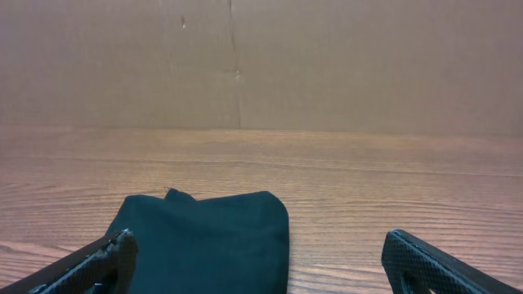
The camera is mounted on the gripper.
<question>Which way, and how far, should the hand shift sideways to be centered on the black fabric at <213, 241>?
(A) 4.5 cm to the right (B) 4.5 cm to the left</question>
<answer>(B)</answer>
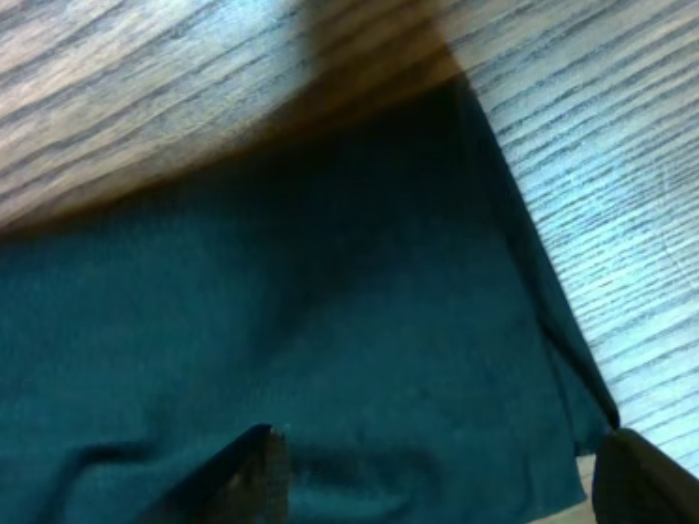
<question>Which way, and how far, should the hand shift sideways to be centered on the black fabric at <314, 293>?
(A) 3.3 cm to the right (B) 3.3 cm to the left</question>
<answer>(B)</answer>
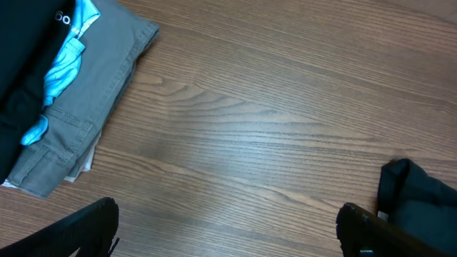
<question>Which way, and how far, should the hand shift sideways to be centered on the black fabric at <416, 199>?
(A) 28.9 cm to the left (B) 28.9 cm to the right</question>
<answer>(B)</answer>
